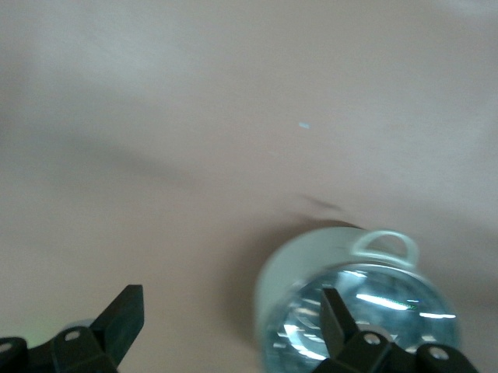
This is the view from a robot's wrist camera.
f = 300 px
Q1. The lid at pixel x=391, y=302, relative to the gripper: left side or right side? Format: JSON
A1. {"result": "right"}

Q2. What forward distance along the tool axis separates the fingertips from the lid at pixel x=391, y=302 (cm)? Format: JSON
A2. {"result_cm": 21.3}

